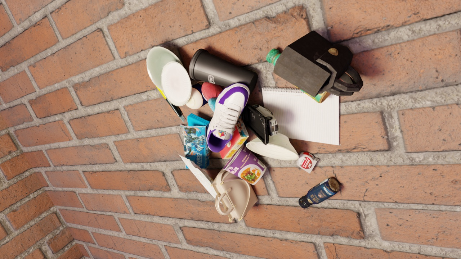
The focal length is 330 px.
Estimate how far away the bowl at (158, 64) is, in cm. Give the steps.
Opposite edges: (173, 52), (152, 81)
Actual size parallel to the image plane: about 13.2 cm
Size in pixels = sqrt((173 - 152)^2 + (81 - 52)^2) = 36 px
Depth = focal length * actual size / size in pixels = 330 * 13.2 / 36 = 121.0 cm
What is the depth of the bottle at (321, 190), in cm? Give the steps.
Opposite edges: (299, 205), (339, 181)
Actual size parallel to the image plane: about 15.4 cm
Size in pixels = sqrt((339 - 299)^2 + (205 - 181)^2) = 47 px
Depth = focal length * actual size / size in pixels = 330 * 15.4 / 47 = 108.1 cm
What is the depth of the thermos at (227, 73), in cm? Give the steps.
Opposite edges: (190, 60), (253, 89)
Actual size parallel to the image plane: about 22.6 cm
Size in pixels = sqrt((253 - 190)^2 + (89 - 60)^2) = 69 px
Depth = focal length * actual size / size in pixels = 330 * 22.6 / 69 = 108.1 cm
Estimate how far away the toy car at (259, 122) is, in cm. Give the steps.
Opposite edges: (246, 105), (275, 134)
Actual size parallel to the image plane: about 13.0 cm
Size in pixels = sqrt((275 - 246)^2 + (134 - 105)^2) = 41 px
Depth = focal length * actual size / size in pixels = 330 * 13.0 / 41 = 104.6 cm
